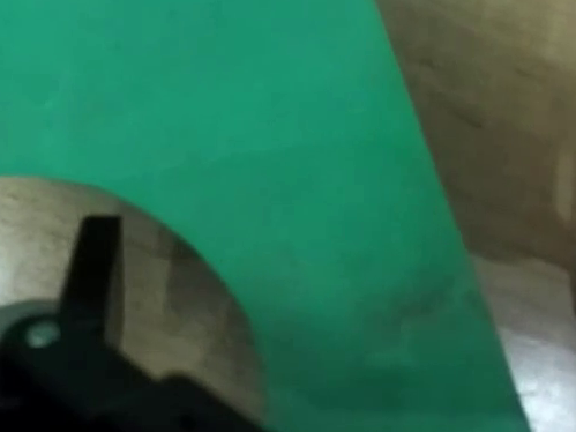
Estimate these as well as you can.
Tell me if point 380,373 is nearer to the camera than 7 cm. No
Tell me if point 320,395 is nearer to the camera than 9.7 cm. No
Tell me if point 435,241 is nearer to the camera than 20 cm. Yes
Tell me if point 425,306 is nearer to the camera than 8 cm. No
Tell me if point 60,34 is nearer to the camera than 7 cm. No
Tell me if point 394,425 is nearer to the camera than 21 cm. Yes
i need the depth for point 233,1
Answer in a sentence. Looking through the camera, point 233,1 is about 12.9 cm away.
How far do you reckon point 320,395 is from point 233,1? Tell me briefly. Straight-line distance, point 320,395 to point 233,1: 6.5 cm.
